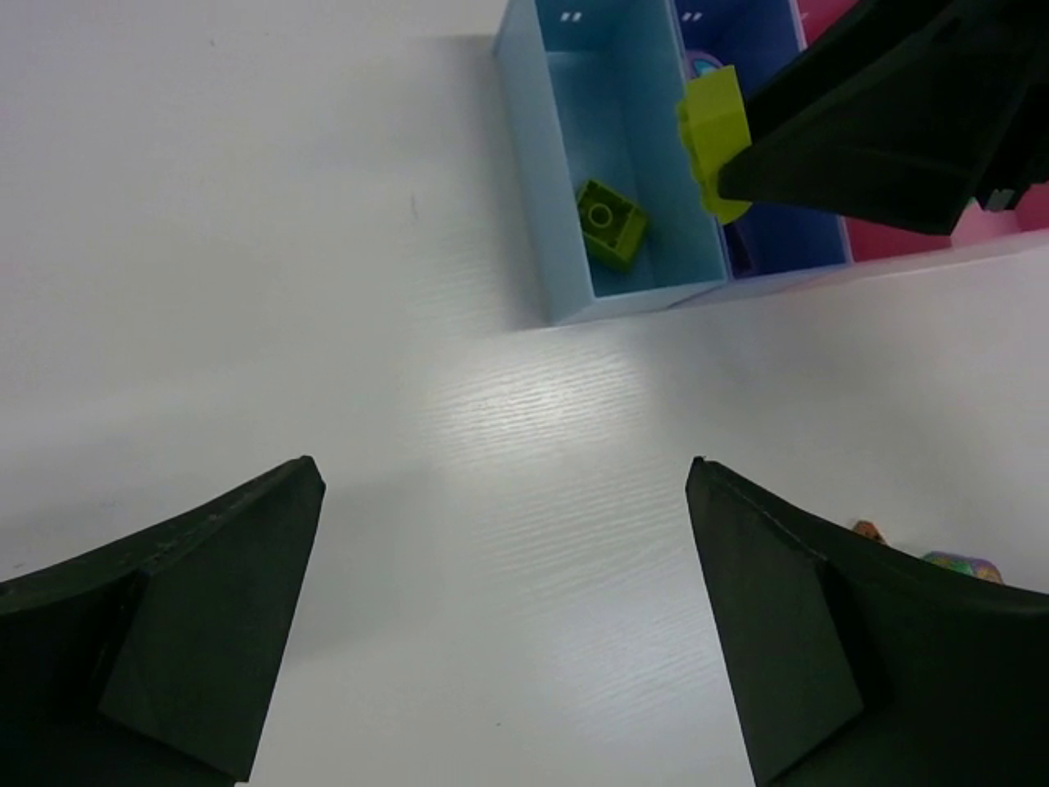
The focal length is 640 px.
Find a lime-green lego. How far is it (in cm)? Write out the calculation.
Location: (613, 222)
Edges: (593, 258), (620, 195)
Size in pixels = √((620 - 593)² + (258 - 195)²) = 69 px
Physical size ≈ 3.8 cm
Distance = focal length · physical size / size in pixels = 640 · 3.8 / 69 = 35.2 cm
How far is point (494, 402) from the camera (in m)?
0.352
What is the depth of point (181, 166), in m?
0.319
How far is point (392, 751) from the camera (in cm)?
32.5
